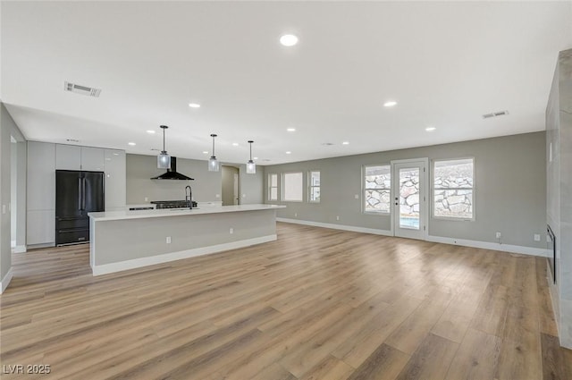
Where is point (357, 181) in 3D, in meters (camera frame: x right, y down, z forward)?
(2.30, -0.29, 7.92)

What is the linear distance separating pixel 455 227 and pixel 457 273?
2.47m

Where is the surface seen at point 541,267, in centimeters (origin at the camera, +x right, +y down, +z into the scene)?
(435, 133, 416)

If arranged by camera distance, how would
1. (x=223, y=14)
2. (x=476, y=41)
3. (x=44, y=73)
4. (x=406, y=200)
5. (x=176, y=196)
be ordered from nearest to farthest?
(x=223, y=14)
(x=476, y=41)
(x=44, y=73)
(x=406, y=200)
(x=176, y=196)

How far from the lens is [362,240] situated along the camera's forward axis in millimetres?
6371

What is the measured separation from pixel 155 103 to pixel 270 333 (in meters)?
3.13

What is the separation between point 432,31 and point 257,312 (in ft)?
9.79

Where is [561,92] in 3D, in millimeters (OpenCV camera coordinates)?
(2445, -864, 2166)

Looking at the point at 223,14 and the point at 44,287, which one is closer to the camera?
the point at 223,14

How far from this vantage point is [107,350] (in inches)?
79.7

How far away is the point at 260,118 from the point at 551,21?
3232mm

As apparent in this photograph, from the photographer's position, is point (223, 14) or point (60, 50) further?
point (60, 50)

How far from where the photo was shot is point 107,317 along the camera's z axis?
255 centimetres

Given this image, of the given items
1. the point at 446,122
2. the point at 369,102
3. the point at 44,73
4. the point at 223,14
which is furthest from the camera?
the point at 446,122

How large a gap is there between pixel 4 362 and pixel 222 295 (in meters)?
1.83

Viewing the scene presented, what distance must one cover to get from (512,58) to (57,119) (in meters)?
6.00

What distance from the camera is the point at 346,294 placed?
10.1ft

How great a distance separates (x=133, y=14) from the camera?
163 cm

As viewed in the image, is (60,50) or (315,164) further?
(315,164)

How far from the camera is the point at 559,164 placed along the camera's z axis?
221cm

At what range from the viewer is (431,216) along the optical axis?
6277 millimetres

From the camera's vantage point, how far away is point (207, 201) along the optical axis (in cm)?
925

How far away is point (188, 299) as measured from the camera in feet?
9.68
